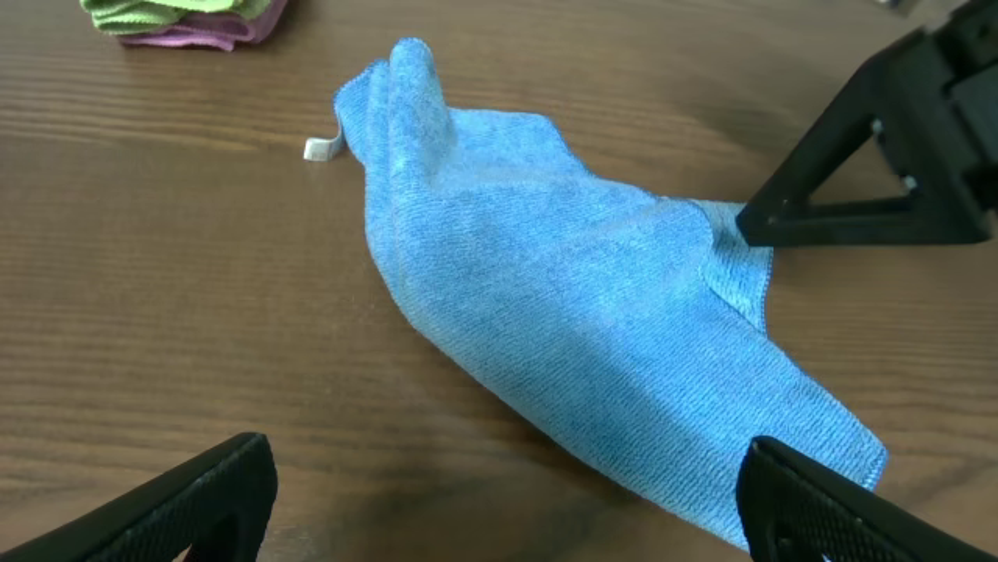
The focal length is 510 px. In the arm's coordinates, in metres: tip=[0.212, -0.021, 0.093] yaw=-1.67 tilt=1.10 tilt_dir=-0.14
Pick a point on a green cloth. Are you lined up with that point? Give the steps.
Green cloth: pixel (144, 22)
Spot straight below the gripper: (469, 553)
Error right in the picture ≈ -0.219 m
Error up in the picture ≈ 0.283 m
Picture right, in the arm's axes = (cos(yaw), sin(yaw)) = (cos(-1.67), sin(-1.67)) = (-0.099, -0.995)
Picture up, in the arm's axes = (-sin(yaw), cos(yaw)) = (0.995, -0.099)
Move = error right × picture right + error up × picture up = -0.219 × (-0.099, -0.995) + 0.283 × (0.995, -0.099) = (0.303, 0.190) m
Target = tip + move = (0.212, -0.021) + (0.303, 0.190) = (0.515, 0.169) m
Length of the move = √(0.303² + 0.190²) = 0.358 m
Lined up (within 0.02 m)? 0.358 ≥ 0.02, so no
